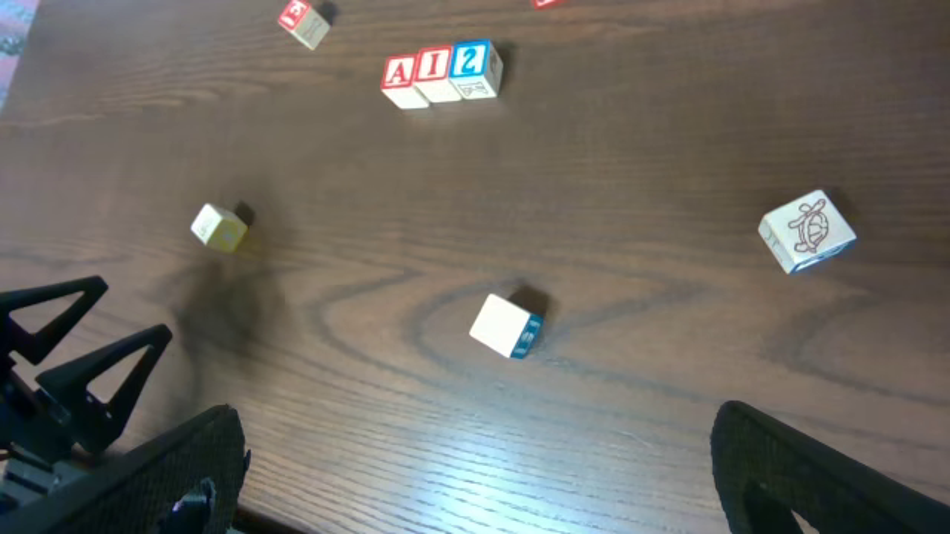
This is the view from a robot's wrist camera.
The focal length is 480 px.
Q1. is the gripper right of the block near (806, 232)
Return a boolean.
A1. false

Q2. how far away is the block near (806, 232) from the camera in this shot
Answer in m. A rough figure will do.
A2. 0.24

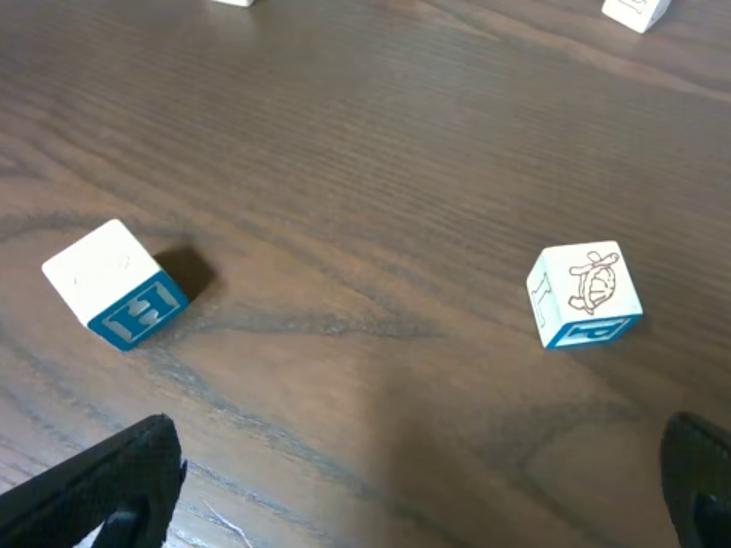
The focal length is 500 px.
Q3. is the gripper right of the block near (124, 297)
Return a boolean.
A3. true

Q4. how far away is the block near (124, 297) from the camera in this shot
Answer in m. A rough figure will do.
A4. 0.17

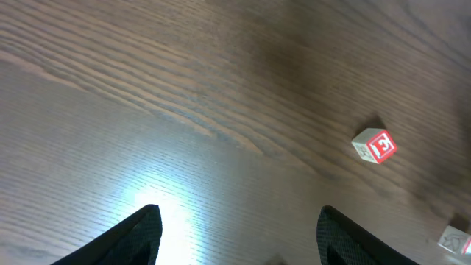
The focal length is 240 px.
Q5. is the gripper right of the block near (373, 143)
Return a boolean.
A5. false

Q6. how far away is the block near (373, 143) from the camera in this shot
Answer in m. A rough figure will do.
A6. 0.27

